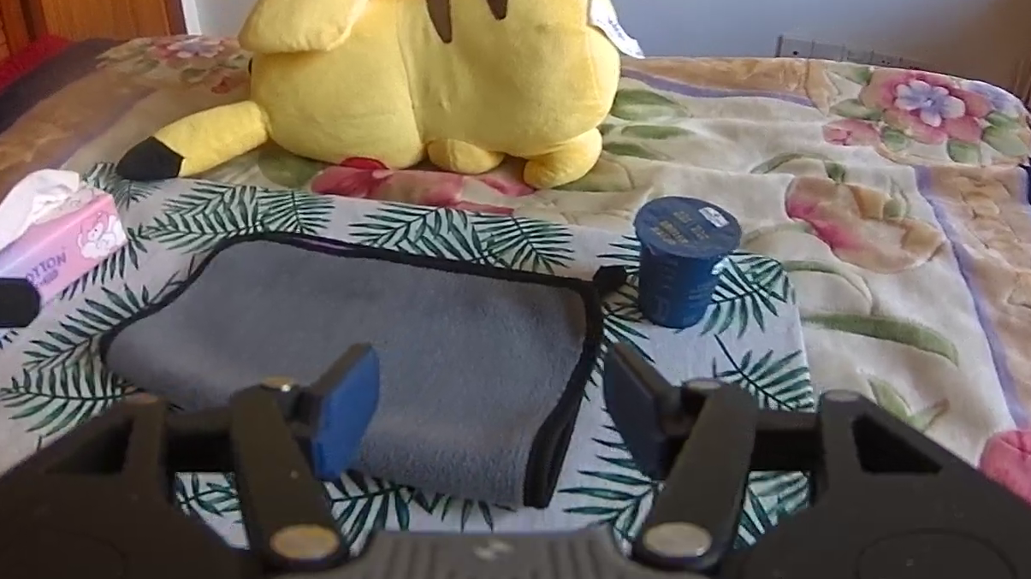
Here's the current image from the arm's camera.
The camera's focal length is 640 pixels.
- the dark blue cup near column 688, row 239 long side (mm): 84
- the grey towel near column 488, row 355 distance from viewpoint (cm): 37
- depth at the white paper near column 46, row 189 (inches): 17
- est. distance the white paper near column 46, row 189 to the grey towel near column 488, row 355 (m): 0.38
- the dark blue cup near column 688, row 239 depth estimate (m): 0.37
